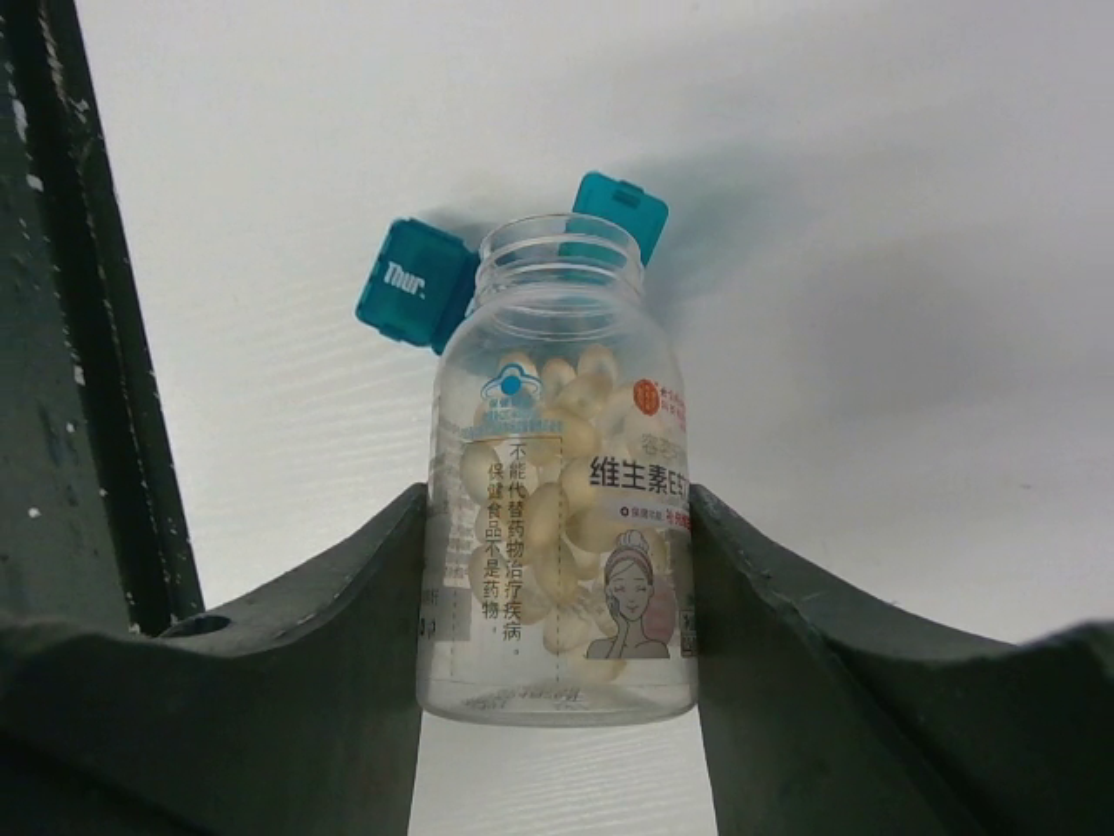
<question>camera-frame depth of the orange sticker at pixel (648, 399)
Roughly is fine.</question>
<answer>about 12 cm</answer>
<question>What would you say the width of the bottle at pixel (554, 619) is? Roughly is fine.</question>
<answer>about 5 cm</answer>
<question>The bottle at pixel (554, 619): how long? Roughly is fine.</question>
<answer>about 9 cm</answer>
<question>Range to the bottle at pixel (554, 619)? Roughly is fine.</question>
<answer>about 10 cm</answer>
